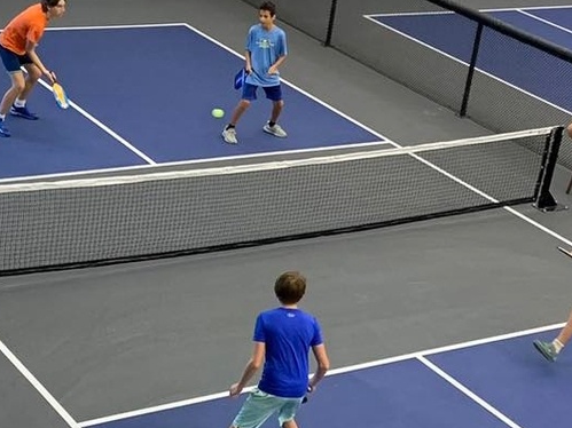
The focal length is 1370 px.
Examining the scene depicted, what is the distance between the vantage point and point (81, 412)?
9.81m

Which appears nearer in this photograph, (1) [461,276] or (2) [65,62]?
(1) [461,276]

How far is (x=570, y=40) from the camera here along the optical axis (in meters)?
21.7

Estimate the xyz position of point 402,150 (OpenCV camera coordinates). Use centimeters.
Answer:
(116, -63, 1371)

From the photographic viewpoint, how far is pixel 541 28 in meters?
22.2

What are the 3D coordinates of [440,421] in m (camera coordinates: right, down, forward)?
(1.17, 1.58, 10.44)

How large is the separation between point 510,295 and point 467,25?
943 cm

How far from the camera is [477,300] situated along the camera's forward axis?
1255 centimetres

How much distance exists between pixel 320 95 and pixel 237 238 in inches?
191

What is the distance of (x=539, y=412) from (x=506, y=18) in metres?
12.7

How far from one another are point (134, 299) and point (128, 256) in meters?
0.78

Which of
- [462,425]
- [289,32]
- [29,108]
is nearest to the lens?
[462,425]

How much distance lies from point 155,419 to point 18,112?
20.9 ft

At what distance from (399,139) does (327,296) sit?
459 centimetres

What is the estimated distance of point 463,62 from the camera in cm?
1945

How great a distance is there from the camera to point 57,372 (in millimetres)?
10286

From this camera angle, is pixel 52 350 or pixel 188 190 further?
pixel 188 190

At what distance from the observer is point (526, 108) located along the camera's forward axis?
17.9 metres

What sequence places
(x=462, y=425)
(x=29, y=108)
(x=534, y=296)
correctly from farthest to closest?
1. (x=29, y=108)
2. (x=534, y=296)
3. (x=462, y=425)

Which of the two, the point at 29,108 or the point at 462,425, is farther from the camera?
the point at 29,108

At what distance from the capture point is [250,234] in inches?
520

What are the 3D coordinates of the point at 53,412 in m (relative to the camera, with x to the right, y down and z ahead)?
(-1.66, 1.42, 9.73)

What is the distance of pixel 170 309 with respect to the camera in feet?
37.9
